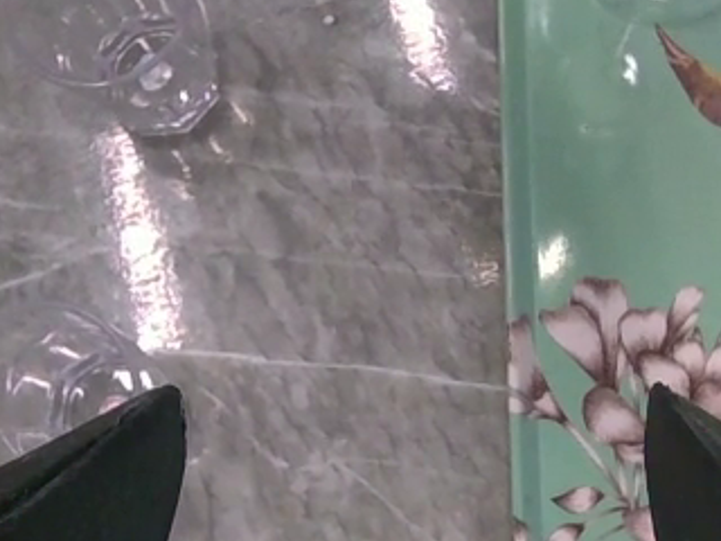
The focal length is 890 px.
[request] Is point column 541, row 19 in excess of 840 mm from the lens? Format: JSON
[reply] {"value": false}
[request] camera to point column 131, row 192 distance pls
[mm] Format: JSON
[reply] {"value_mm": 359}
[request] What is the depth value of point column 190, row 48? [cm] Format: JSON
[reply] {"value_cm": 36.8}
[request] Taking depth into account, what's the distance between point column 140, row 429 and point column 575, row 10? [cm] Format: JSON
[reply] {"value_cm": 28.1}
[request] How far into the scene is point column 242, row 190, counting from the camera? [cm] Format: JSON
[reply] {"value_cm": 35.5}
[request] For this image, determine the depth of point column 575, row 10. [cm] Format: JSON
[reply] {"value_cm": 35.1}
